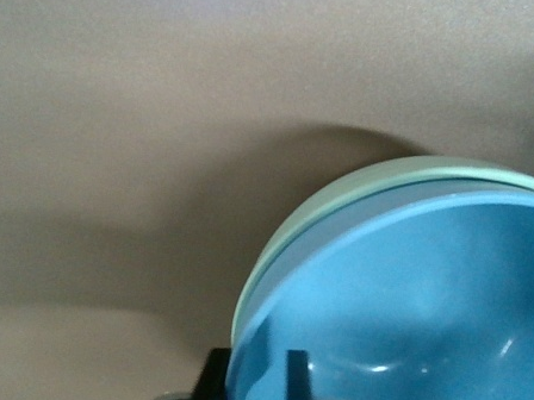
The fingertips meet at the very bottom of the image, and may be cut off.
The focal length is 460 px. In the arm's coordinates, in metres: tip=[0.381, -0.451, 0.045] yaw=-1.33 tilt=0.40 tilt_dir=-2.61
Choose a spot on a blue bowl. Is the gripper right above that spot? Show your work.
Blue bowl: at (478, 308)
Going straight down, the gripper lands at: (258, 393)
Offset right in the image ≈ 0.093 m
Offset up in the image ≈ 0.009 m
Image right, in the arm's axes = (cos(yaw), sin(yaw)) = (cos(-1.33), sin(-1.33)) = (0.238, -0.971)
Image up, in the arm's axes = (-sin(yaw), cos(yaw)) = (0.971, 0.238)
Move = offset right · image right + offset up · image up = 0.093 · (0.238, -0.971) + 0.009 · (0.971, 0.238) = (0.031, -0.088) m
Goal = tip + move = (0.381, -0.451) + (0.031, -0.088) = (0.412, -0.539) m
Distance to move = √(0.031² + (-0.088)²) = 0.093 m
Lined up (within 0.02 m)? 0.093 ≥ 0.02, so no
